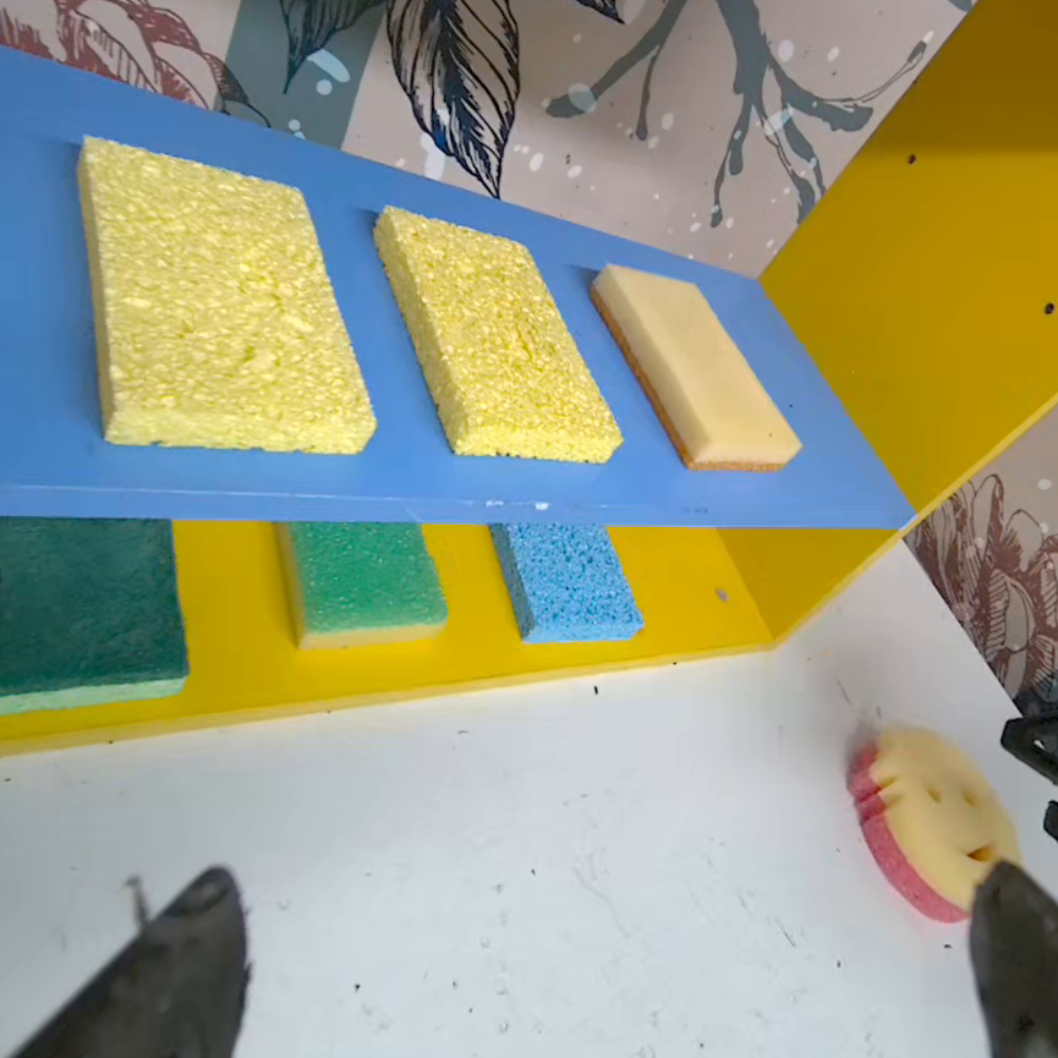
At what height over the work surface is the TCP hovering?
The drop is 26.0 centimeters.
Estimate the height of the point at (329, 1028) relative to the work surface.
Its height is 0.0 centimeters.
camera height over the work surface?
The camera is at 34.4 centimeters.
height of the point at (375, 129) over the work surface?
It's 7.0 centimeters up.
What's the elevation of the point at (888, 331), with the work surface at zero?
It's 19.7 centimeters up.
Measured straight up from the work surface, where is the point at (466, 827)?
It's 0.0 centimeters up.
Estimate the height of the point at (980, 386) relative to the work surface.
It's 21.9 centimeters up.
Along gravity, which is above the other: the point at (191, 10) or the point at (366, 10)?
The point at (366, 10) is higher.
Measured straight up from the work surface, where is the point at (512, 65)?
It's 14.6 centimeters up.
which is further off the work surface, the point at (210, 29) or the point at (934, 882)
The point at (210, 29) is higher.
